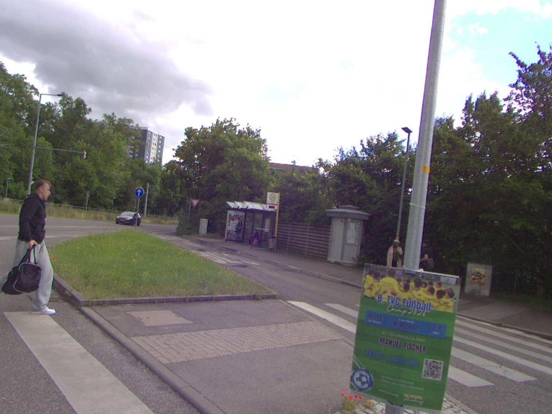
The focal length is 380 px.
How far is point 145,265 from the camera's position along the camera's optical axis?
950 centimetres

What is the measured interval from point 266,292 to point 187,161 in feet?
118

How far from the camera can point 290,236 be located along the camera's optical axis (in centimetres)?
2316

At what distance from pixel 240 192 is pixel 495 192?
21295mm

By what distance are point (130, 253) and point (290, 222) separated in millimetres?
13408

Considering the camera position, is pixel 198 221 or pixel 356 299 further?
pixel 198 221

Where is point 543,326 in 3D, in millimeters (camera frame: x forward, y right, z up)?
(10275, 7050, -3032)

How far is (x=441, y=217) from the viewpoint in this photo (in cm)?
1653

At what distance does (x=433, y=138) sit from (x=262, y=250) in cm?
2005

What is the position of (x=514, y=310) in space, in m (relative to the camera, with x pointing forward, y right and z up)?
(12.18, 7.44, -3.12)

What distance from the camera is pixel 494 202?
14510mm

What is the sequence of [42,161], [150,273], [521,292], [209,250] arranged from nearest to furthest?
[150,273], [521,292], [209,250], [42,161]

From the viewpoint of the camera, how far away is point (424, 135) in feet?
9.59

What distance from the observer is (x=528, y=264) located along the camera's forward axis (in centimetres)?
1457

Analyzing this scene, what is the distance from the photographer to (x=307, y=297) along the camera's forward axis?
30.8ft

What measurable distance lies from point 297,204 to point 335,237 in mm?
5701

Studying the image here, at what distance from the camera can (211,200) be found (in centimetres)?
3528

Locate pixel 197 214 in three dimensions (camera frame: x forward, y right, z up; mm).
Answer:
(36826, -7650, -660)

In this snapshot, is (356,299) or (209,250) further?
(209,250)

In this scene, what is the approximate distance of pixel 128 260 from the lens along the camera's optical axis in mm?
9756

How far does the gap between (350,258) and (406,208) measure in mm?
3891

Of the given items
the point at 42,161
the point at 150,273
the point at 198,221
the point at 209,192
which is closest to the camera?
the point at 150,273
